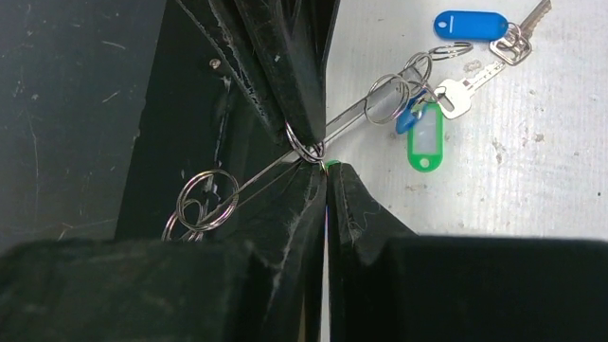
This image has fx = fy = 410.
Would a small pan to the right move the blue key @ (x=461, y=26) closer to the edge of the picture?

No.

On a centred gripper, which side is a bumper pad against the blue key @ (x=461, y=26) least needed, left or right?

Left.

